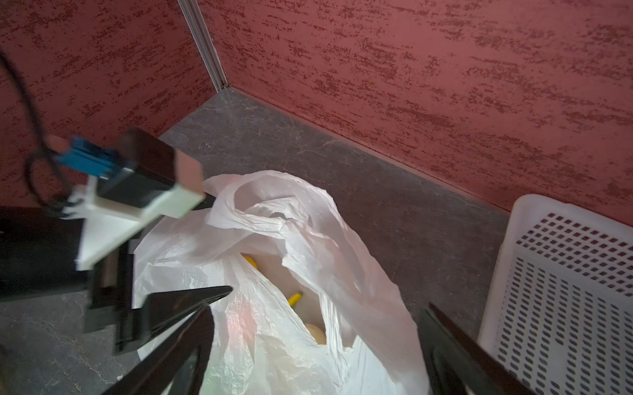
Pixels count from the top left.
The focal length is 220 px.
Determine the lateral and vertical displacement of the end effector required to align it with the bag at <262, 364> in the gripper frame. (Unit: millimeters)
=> 67 millimeters left, then 228 millimeters down
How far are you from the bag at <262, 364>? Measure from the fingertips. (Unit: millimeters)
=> 259 millimeters
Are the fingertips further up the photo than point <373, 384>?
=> yes
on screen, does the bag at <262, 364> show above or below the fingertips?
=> below
